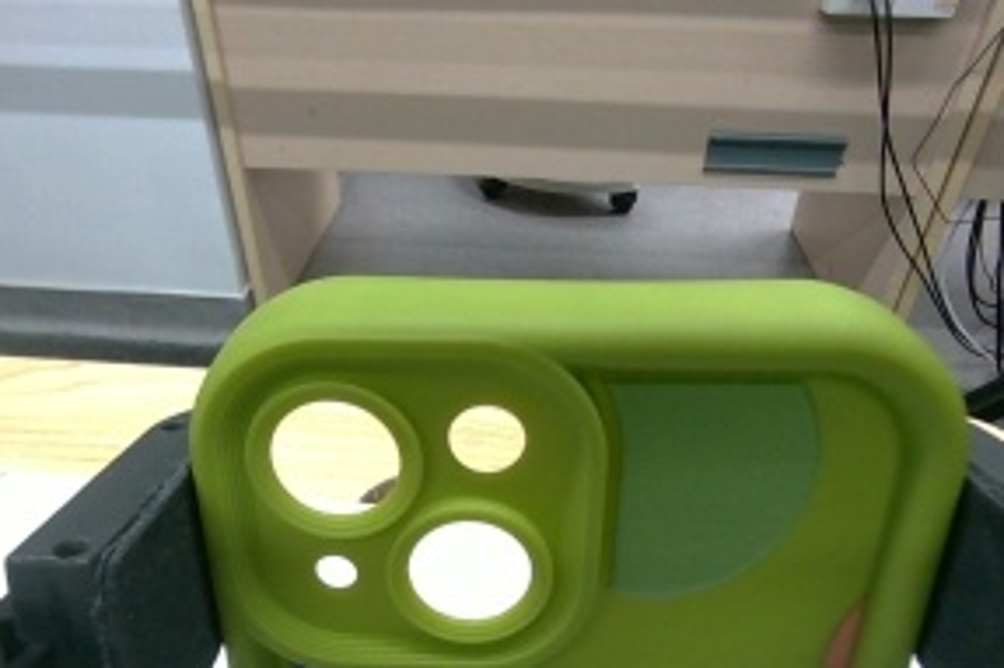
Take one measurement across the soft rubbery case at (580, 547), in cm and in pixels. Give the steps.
True span ≈ 7.5 cm
Edge pixels: (211, 547), (939, 547)
Apparent span = 939 − 211 = 728 px
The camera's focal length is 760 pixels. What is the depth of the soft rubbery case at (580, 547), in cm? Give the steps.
Distance = focal length × true span / apparent span = 760 × 7.5 / 728 = 7.8 cm
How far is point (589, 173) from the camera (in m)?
1.27
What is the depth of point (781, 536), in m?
0.08
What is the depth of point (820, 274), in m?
1.66
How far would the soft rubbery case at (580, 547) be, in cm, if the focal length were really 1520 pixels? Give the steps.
Distance = focal length × true span / apparent span = 1520 × 7.5 / 728 = 15.7 cm
